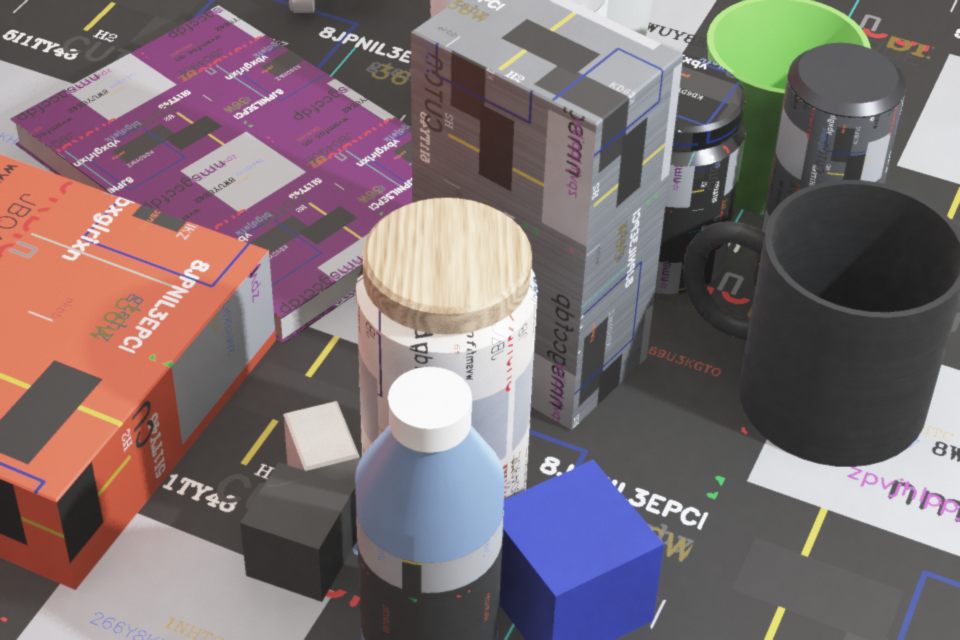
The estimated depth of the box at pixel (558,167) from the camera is 77 cm.
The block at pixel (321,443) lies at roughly 81 cm from the camera.
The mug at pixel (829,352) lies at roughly 81 cm from the camera.
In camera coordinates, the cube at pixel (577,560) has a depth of 75 cm.
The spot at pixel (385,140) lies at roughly 99 cm from the camera.
